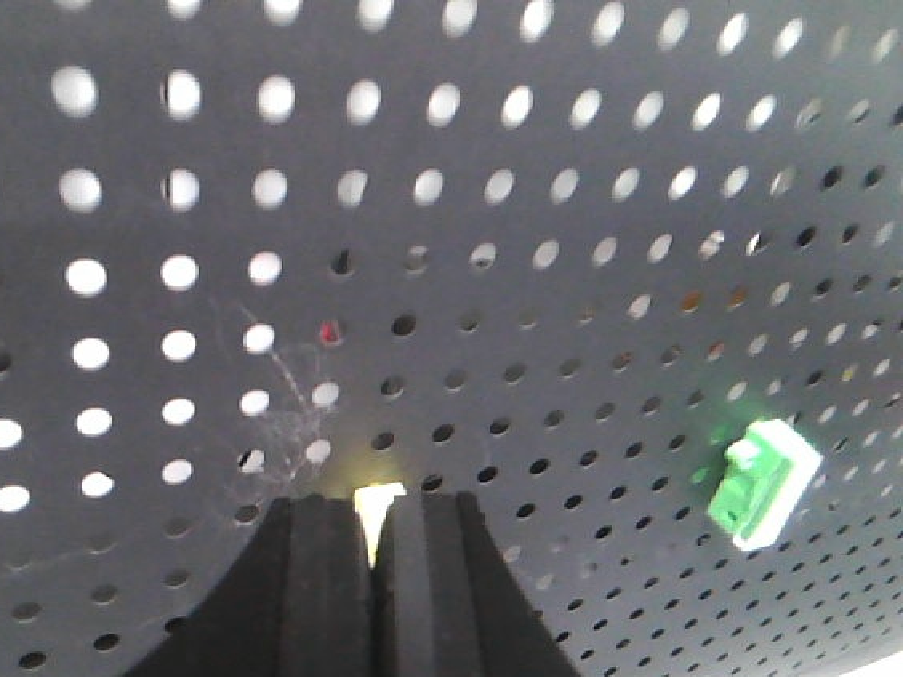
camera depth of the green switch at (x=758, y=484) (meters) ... 0.24
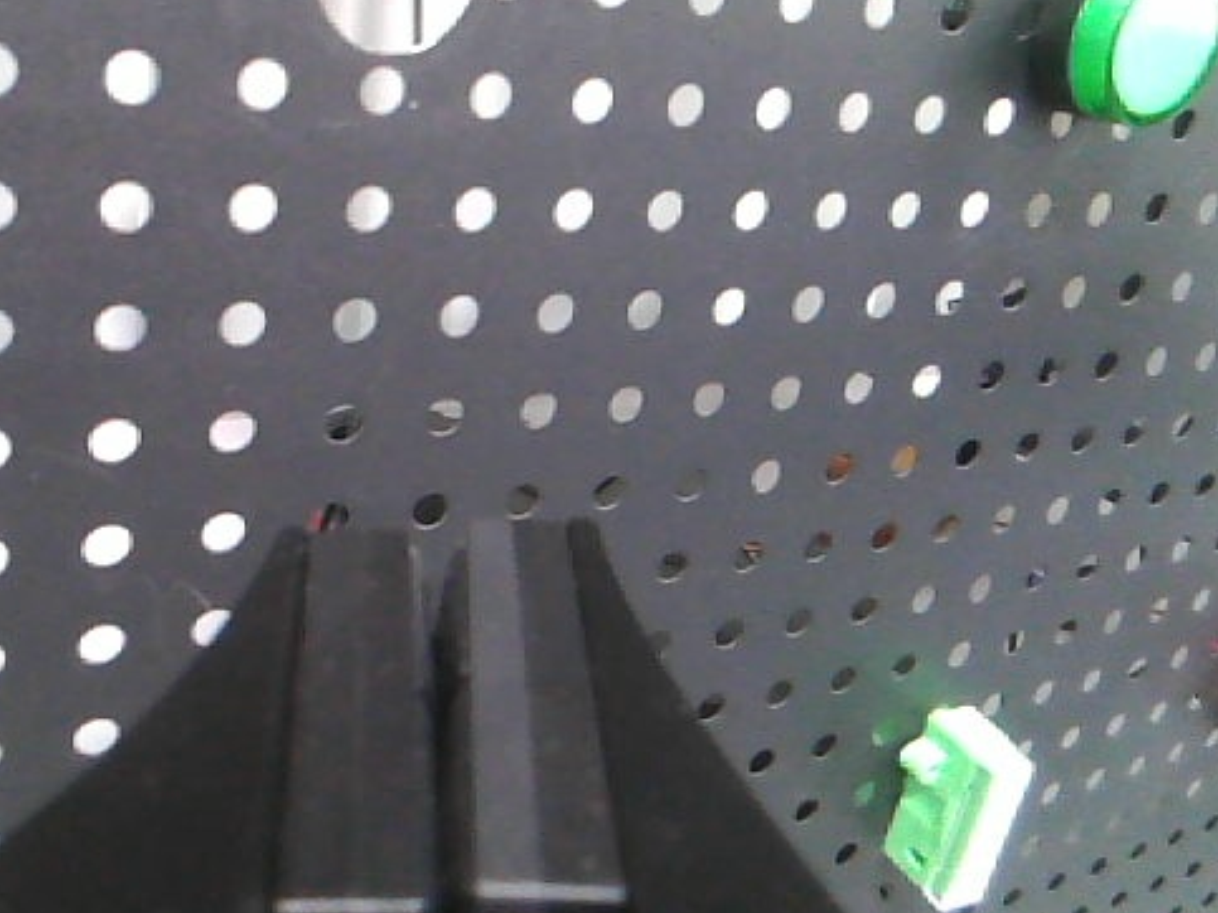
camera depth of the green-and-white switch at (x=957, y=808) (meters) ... 0.25
